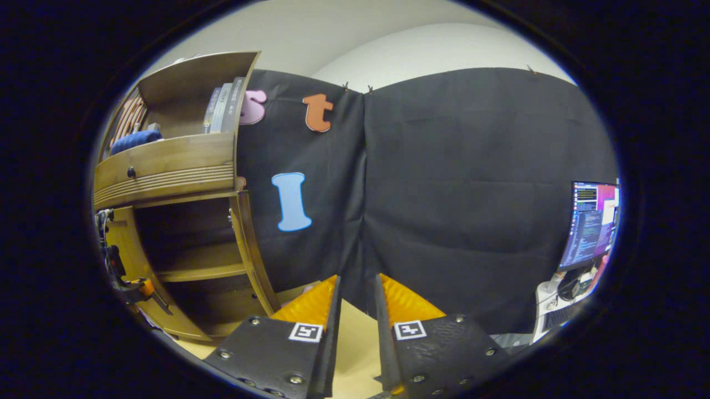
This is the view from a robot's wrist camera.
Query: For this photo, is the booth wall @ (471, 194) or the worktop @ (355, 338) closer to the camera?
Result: The worktop.
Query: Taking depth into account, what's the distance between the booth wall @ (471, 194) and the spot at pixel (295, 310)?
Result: 72.9 centimetres.
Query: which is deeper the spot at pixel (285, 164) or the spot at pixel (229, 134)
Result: The spot at pixel (285, 164).
